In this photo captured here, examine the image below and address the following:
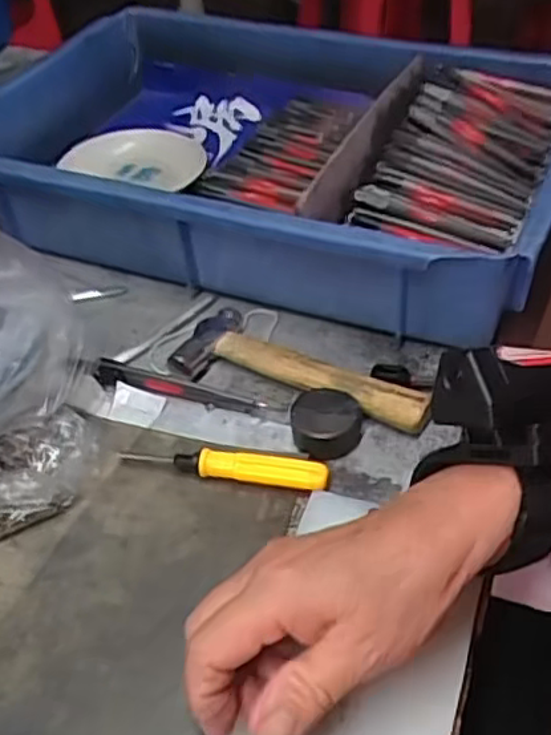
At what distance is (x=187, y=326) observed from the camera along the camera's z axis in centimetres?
52.3

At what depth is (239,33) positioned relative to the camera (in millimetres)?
721

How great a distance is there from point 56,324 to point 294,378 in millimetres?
138

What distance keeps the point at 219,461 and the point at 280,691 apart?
6.48 inches

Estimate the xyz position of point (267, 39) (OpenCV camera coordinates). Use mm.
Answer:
(-7, -290, 711)

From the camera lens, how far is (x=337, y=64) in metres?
0.69

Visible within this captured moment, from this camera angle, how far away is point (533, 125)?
60.9 cm

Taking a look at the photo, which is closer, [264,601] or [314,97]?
[264,601]

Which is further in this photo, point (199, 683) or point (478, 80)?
point (478, 80)

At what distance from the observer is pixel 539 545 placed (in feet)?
1.00

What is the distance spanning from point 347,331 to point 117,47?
0.41 meters

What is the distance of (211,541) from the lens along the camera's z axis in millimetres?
393

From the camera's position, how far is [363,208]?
0.55m

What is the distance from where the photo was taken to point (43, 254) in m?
0.60

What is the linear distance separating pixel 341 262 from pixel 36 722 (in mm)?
290

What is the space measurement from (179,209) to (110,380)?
11.4 centimetres

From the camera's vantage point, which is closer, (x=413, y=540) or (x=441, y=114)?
(x=413, y=540)

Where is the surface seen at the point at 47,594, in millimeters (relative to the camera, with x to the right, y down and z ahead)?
(-112, 111, 378)

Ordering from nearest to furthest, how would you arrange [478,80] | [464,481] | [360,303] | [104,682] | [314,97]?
[464,481] → [104,682] → [360,303] → [478,80] → [314,97]

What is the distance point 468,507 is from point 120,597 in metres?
0.18

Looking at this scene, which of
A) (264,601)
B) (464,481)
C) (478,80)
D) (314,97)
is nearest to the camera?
(264,601)

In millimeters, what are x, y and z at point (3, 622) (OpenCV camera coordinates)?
(-130, 122, 369)

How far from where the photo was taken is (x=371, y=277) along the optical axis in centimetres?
46.3
